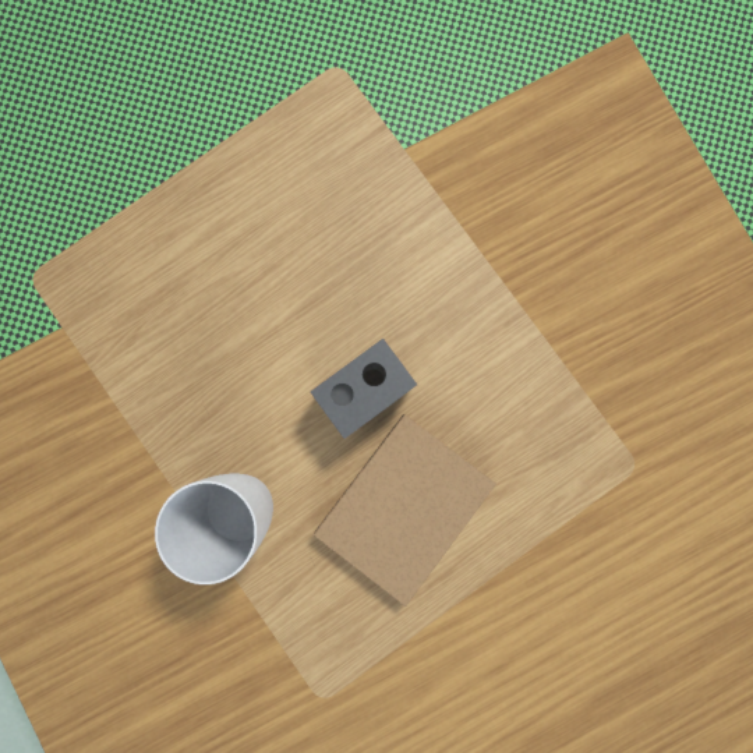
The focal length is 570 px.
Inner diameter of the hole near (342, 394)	1.7 cm
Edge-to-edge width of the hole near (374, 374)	1.8 cm
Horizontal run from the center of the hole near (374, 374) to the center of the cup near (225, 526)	15.4 cm
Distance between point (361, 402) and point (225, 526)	16.2 cm
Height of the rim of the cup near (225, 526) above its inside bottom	10.0 cm
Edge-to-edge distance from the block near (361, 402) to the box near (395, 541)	1.3 cm
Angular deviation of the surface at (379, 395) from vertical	90 degrees
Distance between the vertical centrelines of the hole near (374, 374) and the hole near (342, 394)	2.8 cm
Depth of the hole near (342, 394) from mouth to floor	0.8 cm
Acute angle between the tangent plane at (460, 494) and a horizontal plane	0 degrees
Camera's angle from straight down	4 degrees
